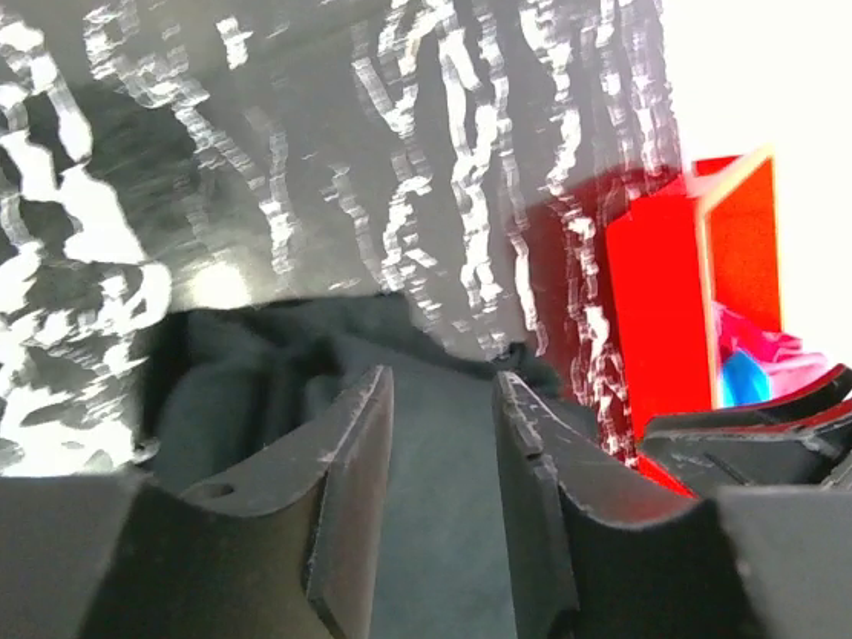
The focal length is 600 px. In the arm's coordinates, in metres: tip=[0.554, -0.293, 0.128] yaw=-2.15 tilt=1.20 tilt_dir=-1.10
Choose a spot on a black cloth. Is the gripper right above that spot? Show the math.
Black cloth: at (233, 386)
Spot straight below the gripper: (215, 372)
Error right in the picture ≈ 0.008 m
Error up in the picture ≈ -0.005 m
Picture right, in the arm's axes = (cos(yaw), sin(yaw)) = (cos(-2.15), sin(-2.15)) = (-0.547, -0.837)
Picture up, in the arm's axes = (-sin(yaw), cos(yaw)) = (0.837, -0.547)
Move = error right * picture right + error up * picture up = 0.008 * (-0.547, -0.837) + (-0.005) * (0.837, -0.547) = (-0.009, -0.004) m
New position = tip + move = (0.554, -0.293) + (-0.009, -0.004) = (0.545, -0.297) m
Distance to move = sqrt((-0.009)^2 + (-0.004)^2) = 0.010 m
Lined up (within 0.02 m)? 0.010 < 0.02, so yes
